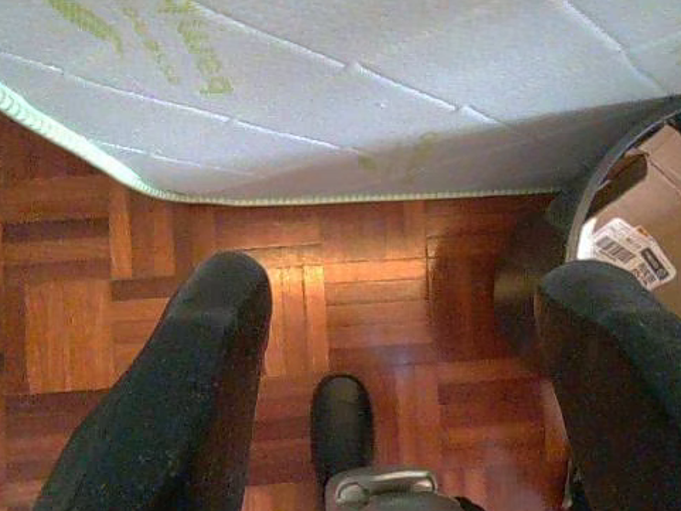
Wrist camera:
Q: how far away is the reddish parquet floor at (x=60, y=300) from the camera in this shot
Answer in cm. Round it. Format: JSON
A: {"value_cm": 66}
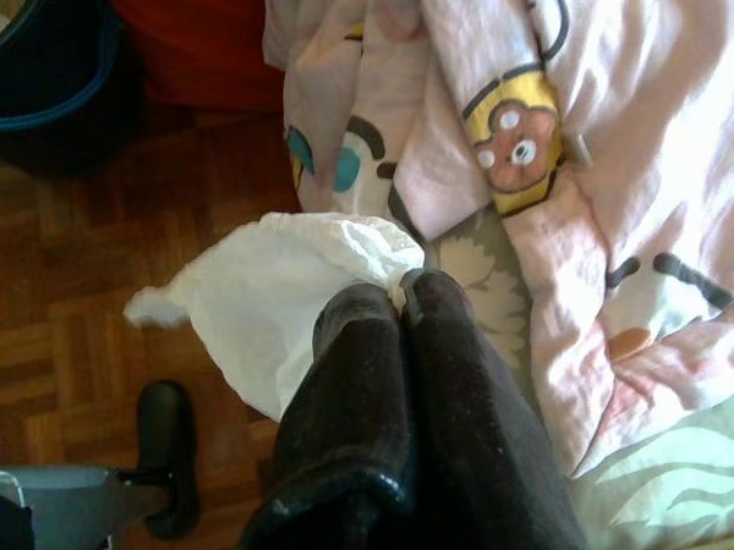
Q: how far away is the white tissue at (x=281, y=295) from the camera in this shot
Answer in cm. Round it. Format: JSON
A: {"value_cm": 13}
